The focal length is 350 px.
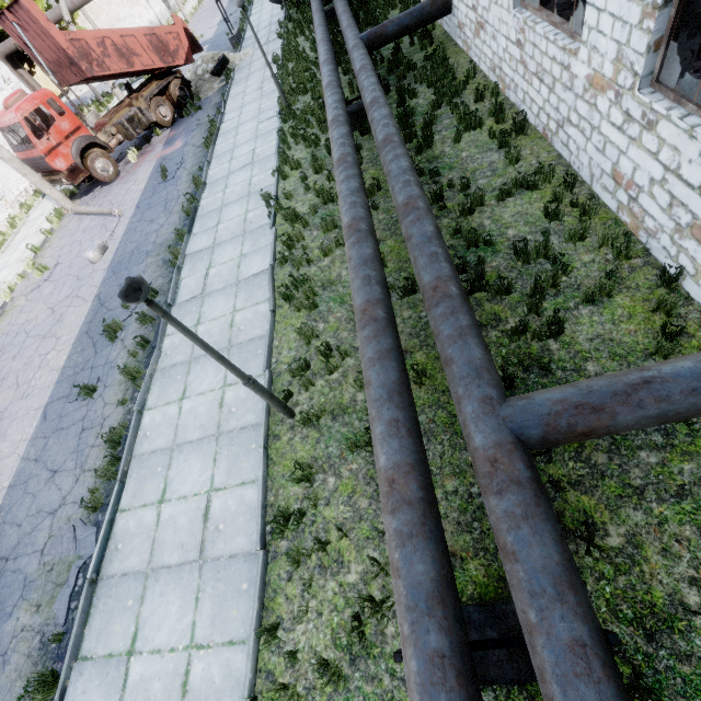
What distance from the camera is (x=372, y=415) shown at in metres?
4.16

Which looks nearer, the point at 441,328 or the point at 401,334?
the point at 441,328

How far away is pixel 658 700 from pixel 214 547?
5.20m

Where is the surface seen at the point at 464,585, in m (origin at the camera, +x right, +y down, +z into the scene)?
(1.30, 2.68, 4.00)

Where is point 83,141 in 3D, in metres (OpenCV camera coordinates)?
(-11.62, -9.09, 15.27)

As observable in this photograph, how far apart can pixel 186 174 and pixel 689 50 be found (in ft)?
47.9

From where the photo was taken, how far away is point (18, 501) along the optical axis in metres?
7.34

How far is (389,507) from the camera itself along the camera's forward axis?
11.6 feet

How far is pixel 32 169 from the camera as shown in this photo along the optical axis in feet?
50.1

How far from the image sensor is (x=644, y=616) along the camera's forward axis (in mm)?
3389

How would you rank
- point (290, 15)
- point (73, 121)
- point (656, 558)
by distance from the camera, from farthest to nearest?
point (290, 15) → point (73, 121) → point (656, 558)

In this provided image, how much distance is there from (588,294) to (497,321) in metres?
1.29

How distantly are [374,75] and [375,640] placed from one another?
12043 mm

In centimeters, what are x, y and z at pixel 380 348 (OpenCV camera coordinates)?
(39, -2, 455)

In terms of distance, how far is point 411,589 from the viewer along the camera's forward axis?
3078 millimetres

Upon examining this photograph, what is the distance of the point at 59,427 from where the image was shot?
816 cm

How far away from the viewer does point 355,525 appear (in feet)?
15.6

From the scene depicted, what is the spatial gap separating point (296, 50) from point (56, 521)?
20.9 m

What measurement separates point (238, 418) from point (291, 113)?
11.7m

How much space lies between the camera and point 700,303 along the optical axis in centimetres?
467

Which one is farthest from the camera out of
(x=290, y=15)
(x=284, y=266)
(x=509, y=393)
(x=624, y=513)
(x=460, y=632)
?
(x=290, y=15)

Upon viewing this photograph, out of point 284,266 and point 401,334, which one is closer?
point 401,334

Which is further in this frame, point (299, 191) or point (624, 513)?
point (299, 191)
